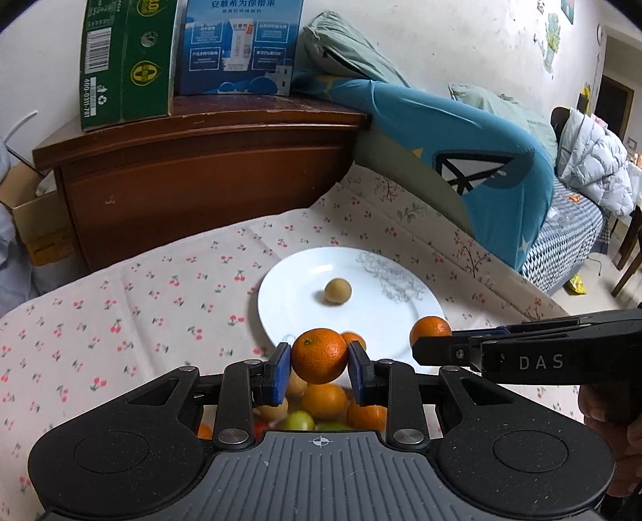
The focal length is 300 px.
The distance of the brown wooden cabinet near (x=200, y=172) from the cherry-print cloth near (x=160, y=304) is about 19 cm.
The distance separating the white plate near (x=372, y=316) and the small tan fruit near (x=338, y=291) is roughly 5 cm.
A string stretched from the surface at (x=425, y=34) to the surface at (x=515, y=390) would measure 112 cm.
Depth comparison of the brown wooden cabinet near (x=200, y=172) and the small tan fruit near (x=338, y=291): the farther is the brown wooden cabinet.
Checking the surface at (x=570, y=271) against the blue cushion near (x=461, y=152), the farther from the camera turns out to be the surface at (x=570, y=271).
When the surface at (x=431, y=165) and the surface at (x=515, y=390) are compared by camera distance, the farther is the surface at (x=431, y=165).
Weighing the surface at (x=144, y=260) against the surface at (x=426, y=251) for camera distance, the nearer is the surface at (x=144, y=260).
The cherry-print cloth near (x=160, y=304) sits 29 cm from the camera.
